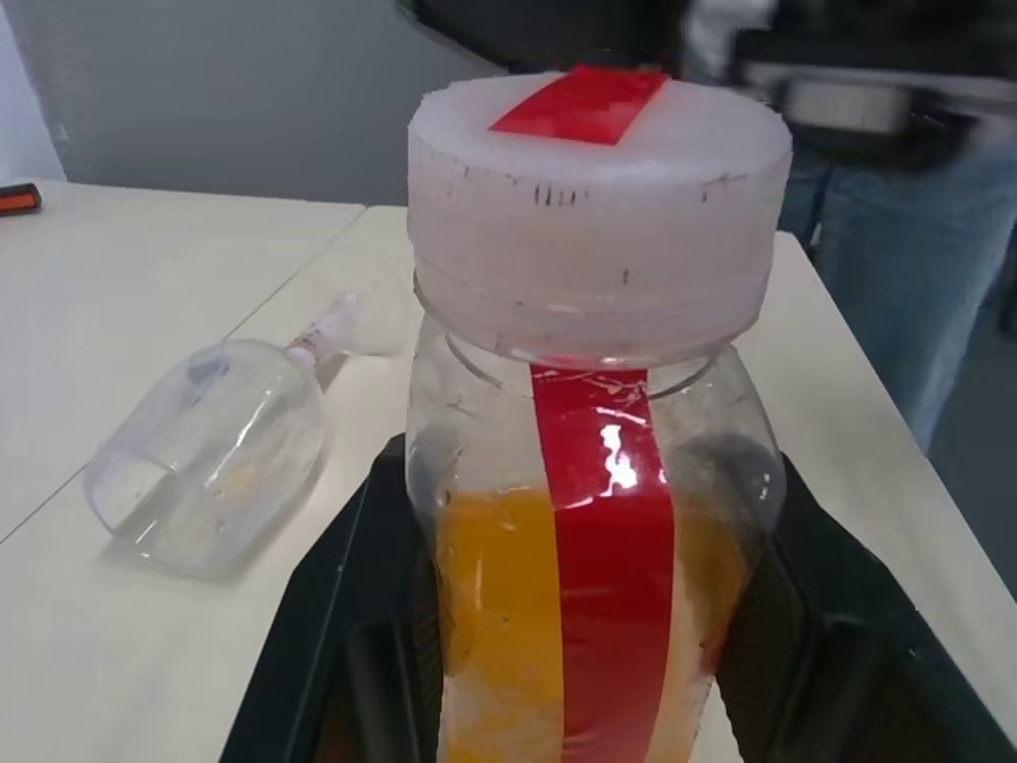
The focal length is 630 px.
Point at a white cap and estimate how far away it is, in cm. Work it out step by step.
Location: (566, 253)
Edge pixels: (411, 209), (773, 233)
Apparent size = √((773 - 411)² + (233 - 209)²) = 363 px
True size ≈ 3.5 cm
Distance from the camera = focal length · true size / apparent size = 630 · 3.5 / 363 = 6.1 cm
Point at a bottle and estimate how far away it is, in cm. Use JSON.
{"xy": [595, 477], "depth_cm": 5.9}
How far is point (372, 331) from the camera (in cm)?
37.5
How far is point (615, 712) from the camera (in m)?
0.070
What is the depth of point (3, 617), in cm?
21.1
